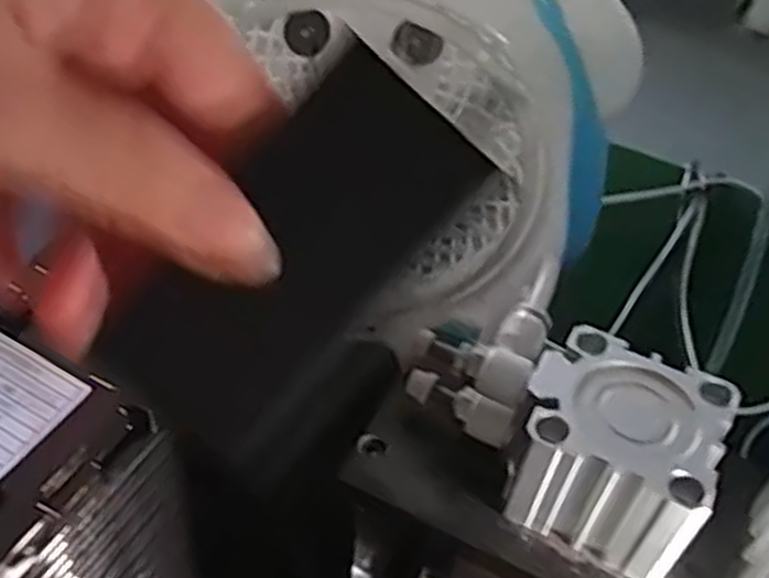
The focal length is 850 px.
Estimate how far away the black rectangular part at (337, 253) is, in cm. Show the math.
Opposite edges: (430, 106), (155, 409)
True span ≈ 8.3 cm
Span in pixels = √((430 − 155)² + (409 − 106)²) = 409 px
Distance = focal length × true span ÷ span in pixels = 850 × 8.3 ÷ 409 = 17.2 cm
